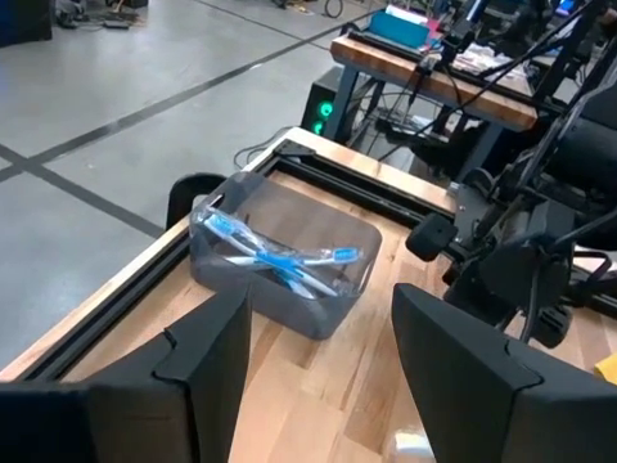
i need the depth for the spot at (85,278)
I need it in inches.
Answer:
About 57.5 in.
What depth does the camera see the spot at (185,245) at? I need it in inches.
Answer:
19.0 in from the camera.
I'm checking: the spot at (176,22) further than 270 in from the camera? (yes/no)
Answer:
no
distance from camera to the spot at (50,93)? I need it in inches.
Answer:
About 95.1 in from the camera.
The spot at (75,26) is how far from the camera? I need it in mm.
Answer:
About 3310 mm from the camera.
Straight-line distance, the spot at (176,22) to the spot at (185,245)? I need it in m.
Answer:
That's roughly 4.396 m.
